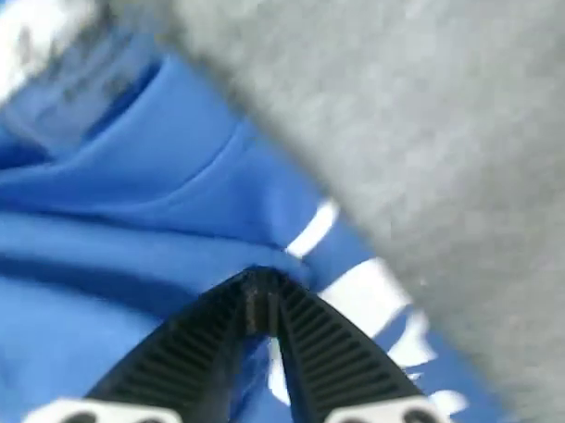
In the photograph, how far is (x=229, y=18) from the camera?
100 millimetres

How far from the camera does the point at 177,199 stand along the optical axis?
0.108m

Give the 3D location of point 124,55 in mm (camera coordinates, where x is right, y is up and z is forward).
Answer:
(-34, 34, 92)

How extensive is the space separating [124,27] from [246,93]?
0.031m

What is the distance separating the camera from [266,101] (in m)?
0.109

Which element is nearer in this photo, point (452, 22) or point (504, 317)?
point (452, 22)

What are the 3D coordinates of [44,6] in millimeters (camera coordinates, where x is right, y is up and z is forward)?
(-46, 39, 82)

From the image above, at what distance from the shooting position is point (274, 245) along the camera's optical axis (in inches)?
4.58

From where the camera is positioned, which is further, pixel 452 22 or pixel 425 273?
pixel 425 273

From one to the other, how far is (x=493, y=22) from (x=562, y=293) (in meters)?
0.090

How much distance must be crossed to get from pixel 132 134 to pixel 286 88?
0.039 metres

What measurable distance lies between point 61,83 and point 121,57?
0.013 m

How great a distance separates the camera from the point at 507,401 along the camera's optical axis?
154 mm

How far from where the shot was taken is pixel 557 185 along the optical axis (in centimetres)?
11.7

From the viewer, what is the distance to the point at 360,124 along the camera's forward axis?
4.36 inches

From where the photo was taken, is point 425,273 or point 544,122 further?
point 425,273

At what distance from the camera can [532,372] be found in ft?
0.485

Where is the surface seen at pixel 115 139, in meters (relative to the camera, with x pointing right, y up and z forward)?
(-0.037, 0.016, 0.095)

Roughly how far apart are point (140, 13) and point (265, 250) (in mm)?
66

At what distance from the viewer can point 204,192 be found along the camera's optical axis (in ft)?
0.352

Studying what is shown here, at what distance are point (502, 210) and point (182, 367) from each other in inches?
3.82
